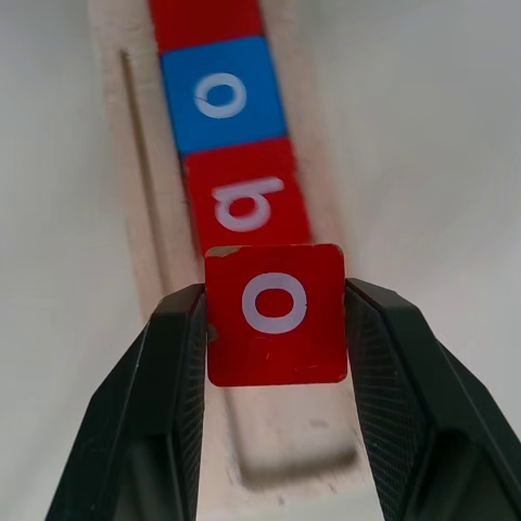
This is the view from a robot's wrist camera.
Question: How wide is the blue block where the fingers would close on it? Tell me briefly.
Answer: 32 mm wide.

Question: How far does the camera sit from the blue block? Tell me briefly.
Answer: Maybe 126 mm.

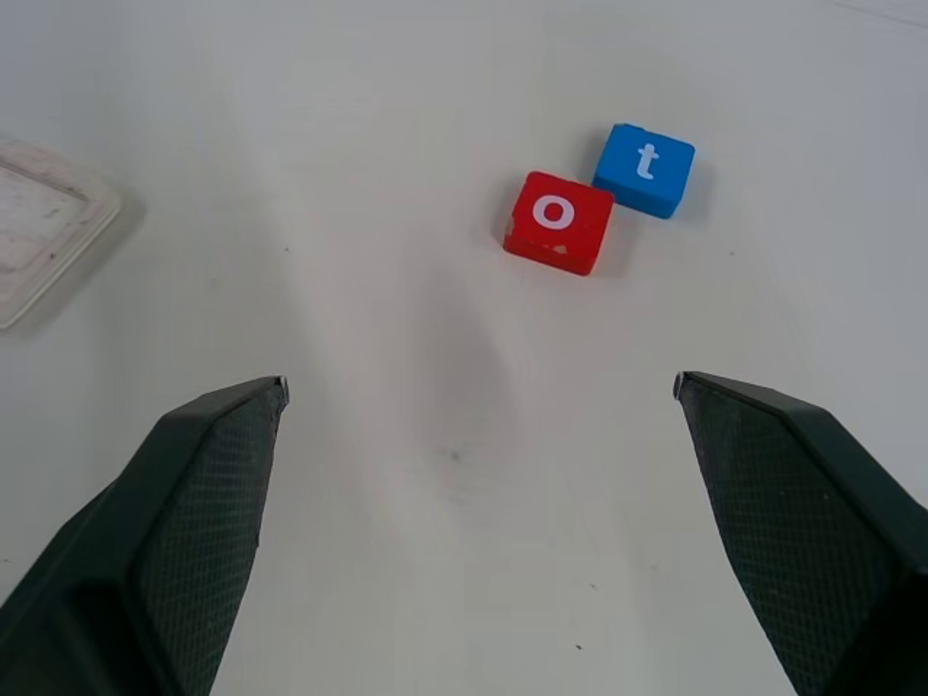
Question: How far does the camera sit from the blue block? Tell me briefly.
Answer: Maybe 210 mm.

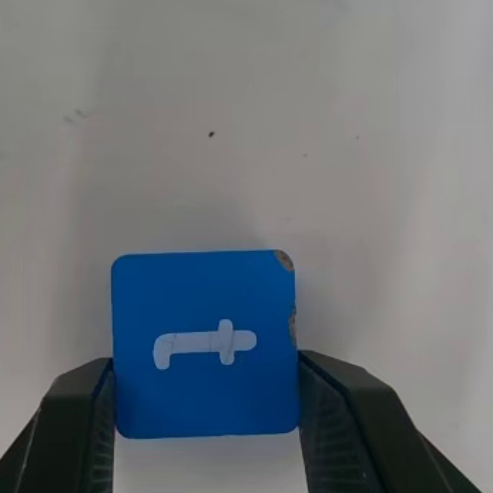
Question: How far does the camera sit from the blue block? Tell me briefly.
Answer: Maybe 93 mm.

